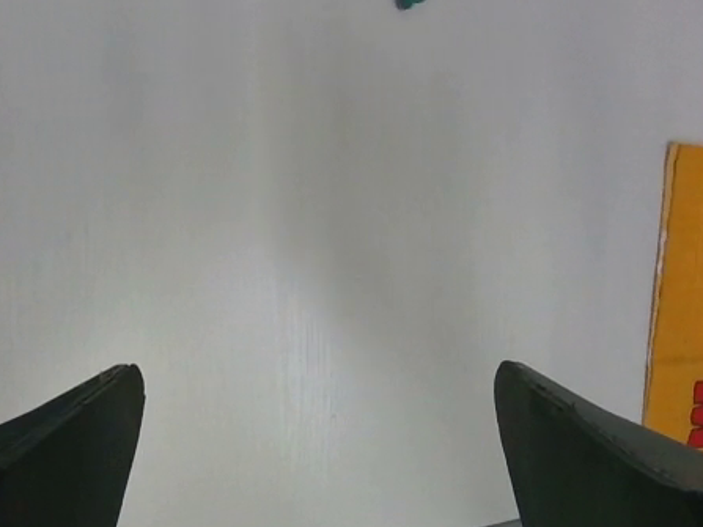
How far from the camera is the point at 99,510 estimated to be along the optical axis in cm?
11.6

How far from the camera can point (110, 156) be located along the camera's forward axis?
1.295 ft

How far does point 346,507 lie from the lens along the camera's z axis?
0.497 meters

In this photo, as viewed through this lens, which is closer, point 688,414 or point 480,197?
point 480,197

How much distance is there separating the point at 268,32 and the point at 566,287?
350 millimetres

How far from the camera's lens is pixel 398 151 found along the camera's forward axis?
0.490 meters

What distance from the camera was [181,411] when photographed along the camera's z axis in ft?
1.402

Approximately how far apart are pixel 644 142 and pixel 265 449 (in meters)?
0.458

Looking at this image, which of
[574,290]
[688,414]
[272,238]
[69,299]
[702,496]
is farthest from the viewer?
[688,414]

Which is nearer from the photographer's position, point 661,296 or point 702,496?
point 702,496

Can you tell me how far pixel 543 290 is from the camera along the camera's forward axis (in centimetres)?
57.1

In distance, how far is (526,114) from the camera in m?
0.545

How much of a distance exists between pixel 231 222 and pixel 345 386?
0.158m

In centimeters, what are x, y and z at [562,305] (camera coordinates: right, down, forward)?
(19.5, 4.0, 58.3)

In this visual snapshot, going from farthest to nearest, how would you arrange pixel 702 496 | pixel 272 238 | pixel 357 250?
1. pixel 357 250
2. pixel 272 238
3. pixel 702 496

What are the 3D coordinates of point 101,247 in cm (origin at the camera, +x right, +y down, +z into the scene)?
(-16.5, -1.0, 39.6)

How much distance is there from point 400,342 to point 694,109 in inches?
15.63

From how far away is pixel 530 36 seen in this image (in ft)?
1.775

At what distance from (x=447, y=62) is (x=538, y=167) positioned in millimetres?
127

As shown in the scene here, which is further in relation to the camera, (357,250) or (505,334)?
(505,334)

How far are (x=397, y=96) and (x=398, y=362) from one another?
0.211 m

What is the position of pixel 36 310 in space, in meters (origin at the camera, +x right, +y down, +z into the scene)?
(-0.203, 0.030, 0.381)

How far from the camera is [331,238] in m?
0.466
